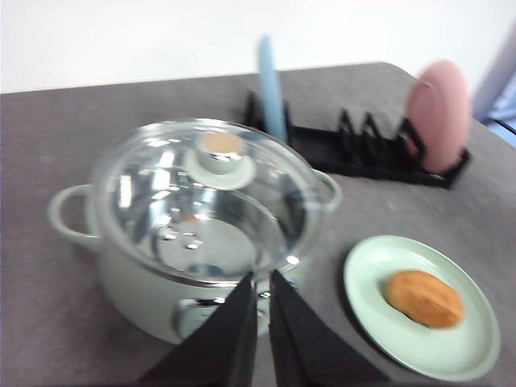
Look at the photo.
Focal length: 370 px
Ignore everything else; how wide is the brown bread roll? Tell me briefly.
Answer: I'd estimate 0.062 meters.
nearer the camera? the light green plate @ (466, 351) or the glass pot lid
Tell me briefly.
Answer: The closer one is the glass pot lid.
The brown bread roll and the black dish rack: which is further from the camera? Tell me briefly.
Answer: The black dish rack is more distant.
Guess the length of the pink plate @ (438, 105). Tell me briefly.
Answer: Around 0.180 meters long.
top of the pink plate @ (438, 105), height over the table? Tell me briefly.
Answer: Its top is 0.204 meters up.
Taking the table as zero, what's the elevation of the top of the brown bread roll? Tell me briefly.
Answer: It reaches 0.057 meters.
